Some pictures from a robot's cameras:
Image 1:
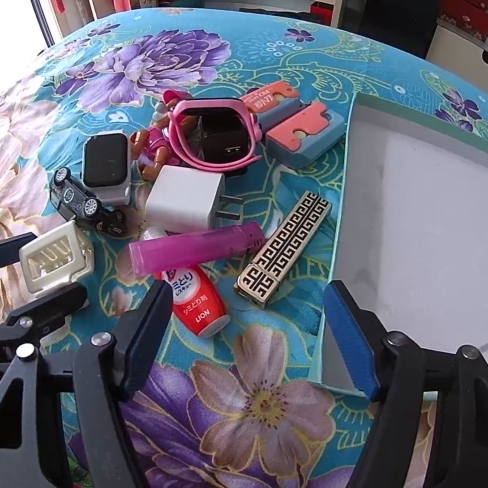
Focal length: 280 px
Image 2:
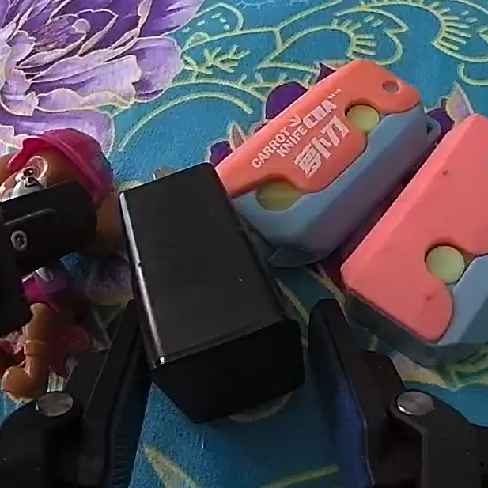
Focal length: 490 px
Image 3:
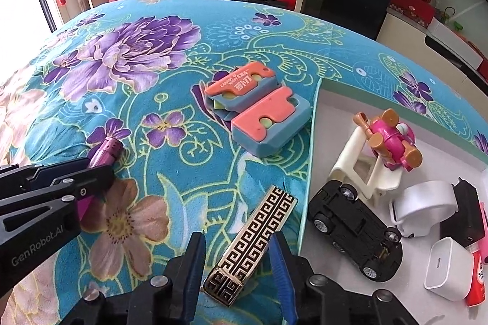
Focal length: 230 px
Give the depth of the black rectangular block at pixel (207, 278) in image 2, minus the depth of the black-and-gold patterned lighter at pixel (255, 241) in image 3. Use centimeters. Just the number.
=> -3.1
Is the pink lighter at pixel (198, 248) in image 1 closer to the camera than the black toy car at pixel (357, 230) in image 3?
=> no
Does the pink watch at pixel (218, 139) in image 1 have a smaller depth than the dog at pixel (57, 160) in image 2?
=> no
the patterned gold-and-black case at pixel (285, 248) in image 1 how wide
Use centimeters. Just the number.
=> 2.1
